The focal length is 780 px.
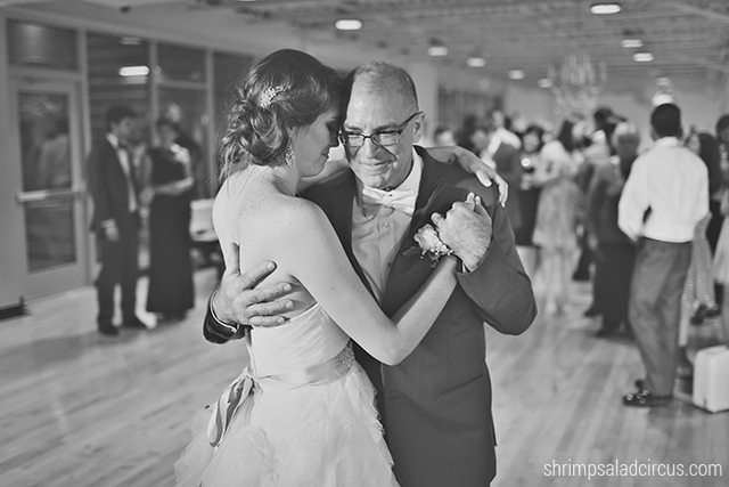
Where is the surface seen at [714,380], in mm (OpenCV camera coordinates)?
(1991, 777, 4449)

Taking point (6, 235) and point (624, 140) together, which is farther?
point (6, 235)

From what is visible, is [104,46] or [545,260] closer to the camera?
[545,260]

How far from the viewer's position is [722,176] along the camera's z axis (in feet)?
19.3

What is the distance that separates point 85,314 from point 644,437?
4.94 meters

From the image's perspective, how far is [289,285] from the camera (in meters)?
1.62

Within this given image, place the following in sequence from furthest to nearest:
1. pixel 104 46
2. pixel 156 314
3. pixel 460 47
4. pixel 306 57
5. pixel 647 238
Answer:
pixel 460 47 > pixel 104 46 > pixel 156 314 > pixel 647 238 > pixel 306 57

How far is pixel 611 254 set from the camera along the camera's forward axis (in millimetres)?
6223

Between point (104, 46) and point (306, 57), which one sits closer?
point (306, 57)

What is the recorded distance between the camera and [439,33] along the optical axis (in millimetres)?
11141

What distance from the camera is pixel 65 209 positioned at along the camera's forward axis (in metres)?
8.05

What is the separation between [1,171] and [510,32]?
23.8 feet

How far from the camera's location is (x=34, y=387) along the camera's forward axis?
4.96 meters

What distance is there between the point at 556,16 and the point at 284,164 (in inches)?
330

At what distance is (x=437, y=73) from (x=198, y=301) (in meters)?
12.3

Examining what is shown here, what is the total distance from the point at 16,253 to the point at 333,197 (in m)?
6.20

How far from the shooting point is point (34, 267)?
761 centimetres

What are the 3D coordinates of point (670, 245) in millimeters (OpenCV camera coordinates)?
(1737, 13, 4445)

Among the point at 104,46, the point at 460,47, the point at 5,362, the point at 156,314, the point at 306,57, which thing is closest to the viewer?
the point at 306,57

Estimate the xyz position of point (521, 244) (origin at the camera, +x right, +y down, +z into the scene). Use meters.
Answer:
(1.52, 0.01, 7.60)

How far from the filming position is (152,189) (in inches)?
259

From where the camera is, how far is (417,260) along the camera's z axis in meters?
1.74

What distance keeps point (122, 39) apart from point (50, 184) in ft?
6.05
